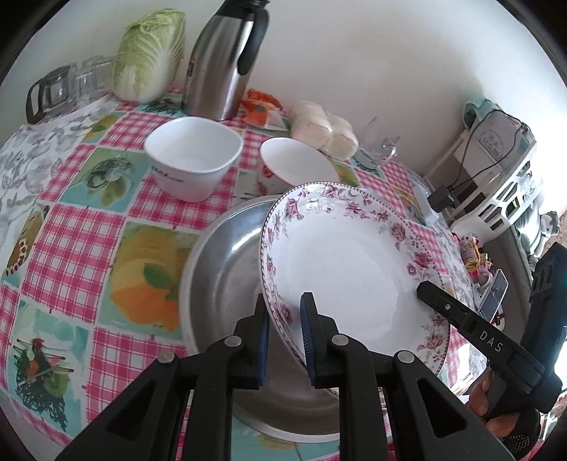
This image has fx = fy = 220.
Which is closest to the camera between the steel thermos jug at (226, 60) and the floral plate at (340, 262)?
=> the floral plate
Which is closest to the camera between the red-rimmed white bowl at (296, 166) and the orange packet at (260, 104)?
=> the red-rimmed white bowl
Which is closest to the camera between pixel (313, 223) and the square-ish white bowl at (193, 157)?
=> pixel (313, 223)
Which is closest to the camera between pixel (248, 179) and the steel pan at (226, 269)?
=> the steel pan at (226, 269)
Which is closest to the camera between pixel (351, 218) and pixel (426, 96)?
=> pixel (351, 218)
